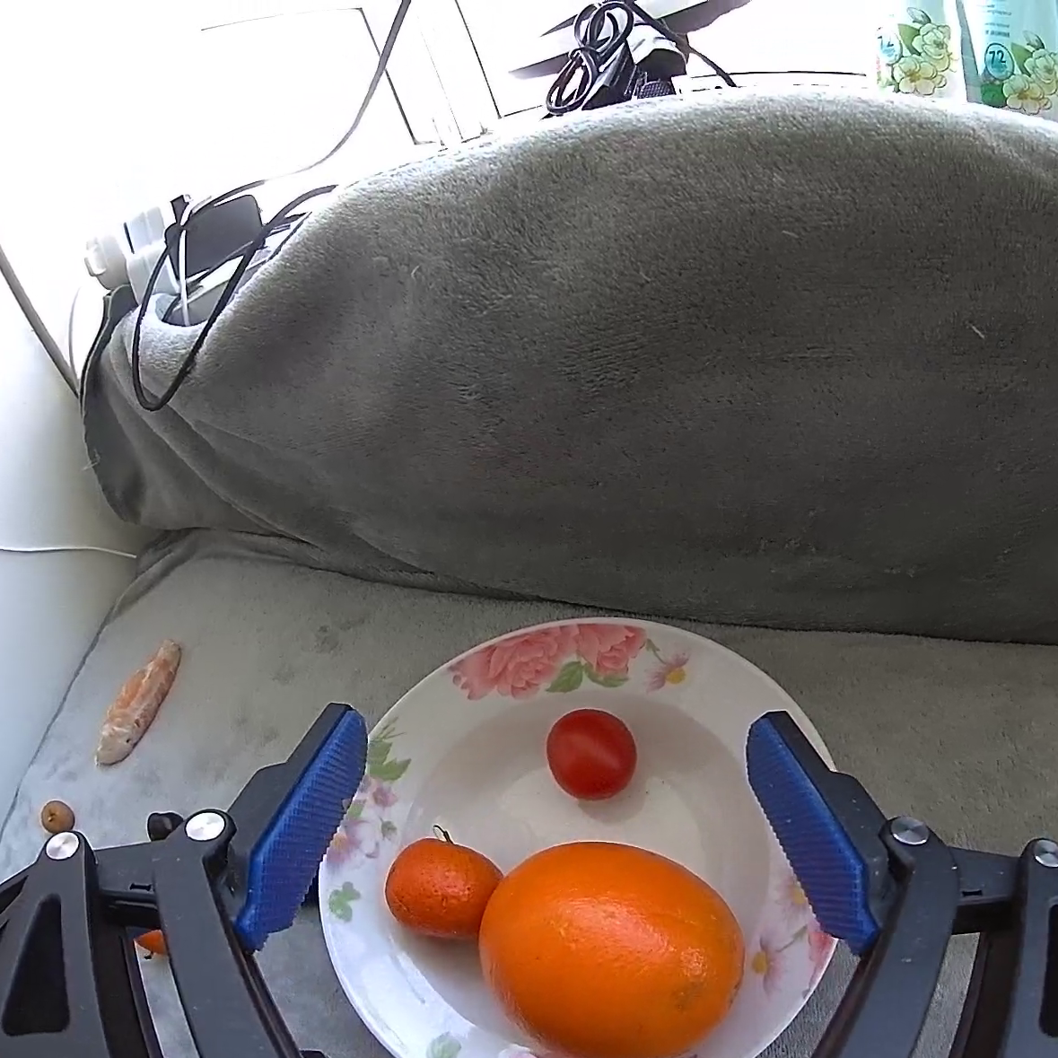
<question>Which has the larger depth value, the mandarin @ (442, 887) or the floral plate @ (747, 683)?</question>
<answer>the floral plate</answer>
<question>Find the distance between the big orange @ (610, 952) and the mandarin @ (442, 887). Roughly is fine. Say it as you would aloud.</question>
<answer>six centimetres</answer>
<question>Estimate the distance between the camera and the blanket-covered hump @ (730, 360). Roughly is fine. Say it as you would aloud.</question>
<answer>fourteen centimetres</answer>
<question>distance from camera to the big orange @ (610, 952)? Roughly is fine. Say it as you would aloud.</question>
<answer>ten centimetres</answer>
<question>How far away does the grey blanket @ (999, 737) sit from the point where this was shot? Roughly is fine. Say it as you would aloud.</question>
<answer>fifteen centimetres</answer>
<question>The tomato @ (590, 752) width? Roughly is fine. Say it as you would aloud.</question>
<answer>three centimetres</answer>
